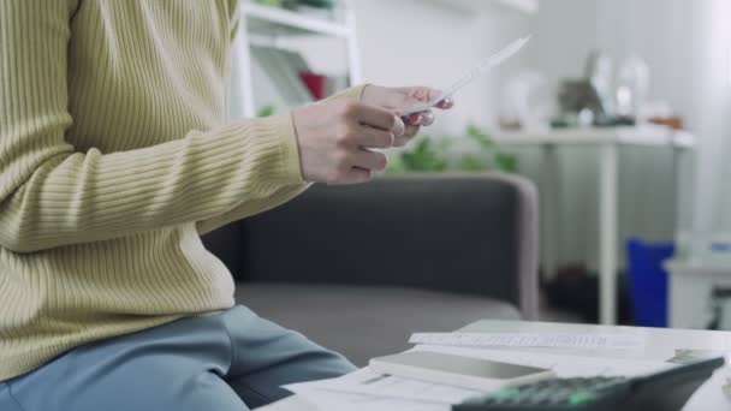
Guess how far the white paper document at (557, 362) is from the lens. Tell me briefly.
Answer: Maybe 154 cm.
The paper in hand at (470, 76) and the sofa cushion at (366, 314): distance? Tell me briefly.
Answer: roughly 81 cm
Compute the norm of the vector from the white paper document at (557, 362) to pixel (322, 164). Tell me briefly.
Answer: 33 cm or so.
